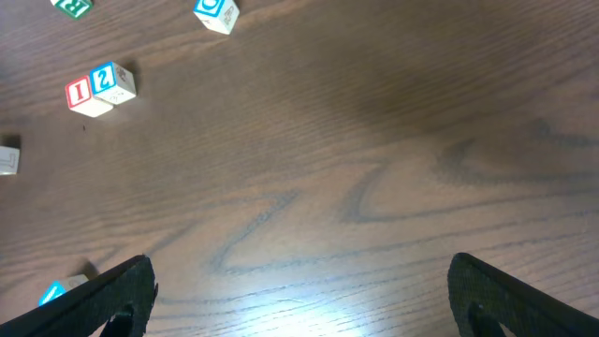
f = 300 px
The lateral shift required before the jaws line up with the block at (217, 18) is 0.080 meters to the left.
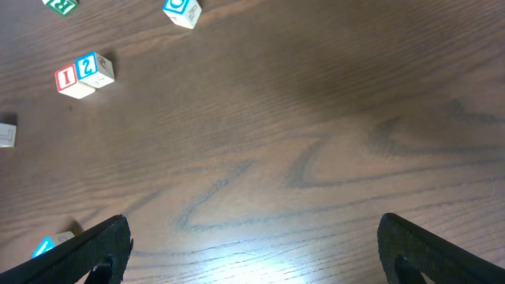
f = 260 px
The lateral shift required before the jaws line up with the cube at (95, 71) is 0.189 meters to the left.
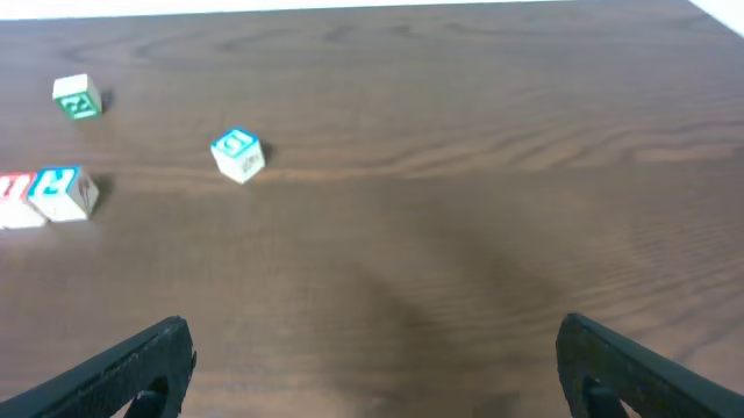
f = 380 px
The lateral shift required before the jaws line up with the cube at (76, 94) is 0.286 meters to the left.
